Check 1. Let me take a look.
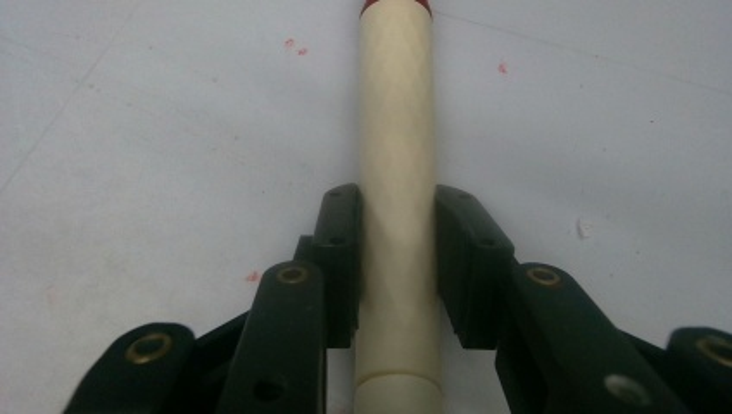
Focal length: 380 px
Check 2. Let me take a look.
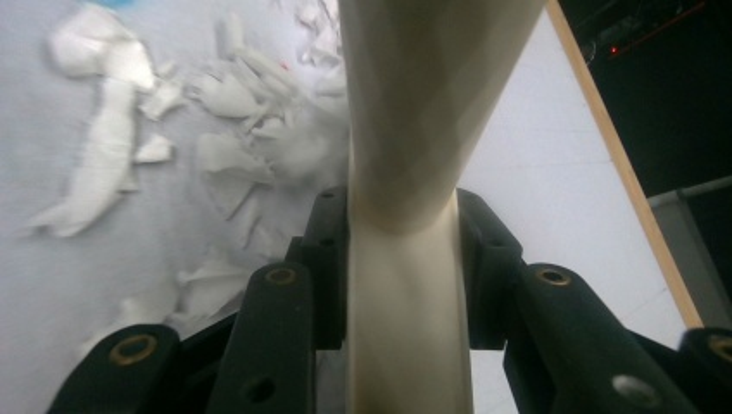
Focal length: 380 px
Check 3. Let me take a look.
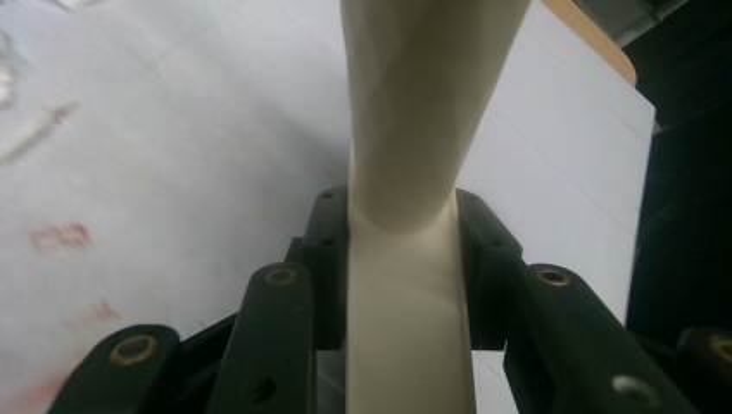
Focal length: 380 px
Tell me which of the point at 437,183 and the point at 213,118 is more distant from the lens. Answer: the point at 213,118
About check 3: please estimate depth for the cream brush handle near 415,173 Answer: ~7.9 cm
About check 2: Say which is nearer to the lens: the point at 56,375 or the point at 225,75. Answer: the point at 56,375
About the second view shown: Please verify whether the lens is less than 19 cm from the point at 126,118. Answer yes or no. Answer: yes
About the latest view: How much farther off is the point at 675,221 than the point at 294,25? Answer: ~79.3 cm
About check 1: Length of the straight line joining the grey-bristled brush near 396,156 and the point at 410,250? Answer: ~2.3 cm
